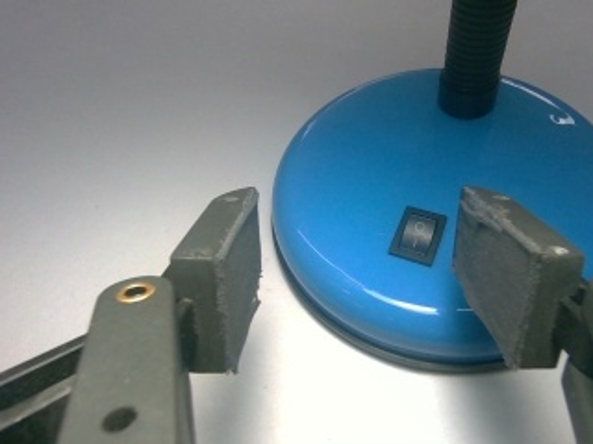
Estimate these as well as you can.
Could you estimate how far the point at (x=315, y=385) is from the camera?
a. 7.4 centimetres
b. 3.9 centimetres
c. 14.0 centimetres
c. 14.0 centimetres
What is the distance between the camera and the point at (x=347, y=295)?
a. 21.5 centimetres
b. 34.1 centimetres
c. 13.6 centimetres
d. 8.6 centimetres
c. 13.6 centimetres
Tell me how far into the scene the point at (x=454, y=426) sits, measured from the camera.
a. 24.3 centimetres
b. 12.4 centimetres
b. 12.4 centimetres
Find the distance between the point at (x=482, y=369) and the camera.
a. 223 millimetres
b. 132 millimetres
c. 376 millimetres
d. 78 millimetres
b. 132 millimetres
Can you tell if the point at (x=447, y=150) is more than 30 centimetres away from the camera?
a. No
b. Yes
a. No
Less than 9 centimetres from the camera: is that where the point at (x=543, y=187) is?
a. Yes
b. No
b. No
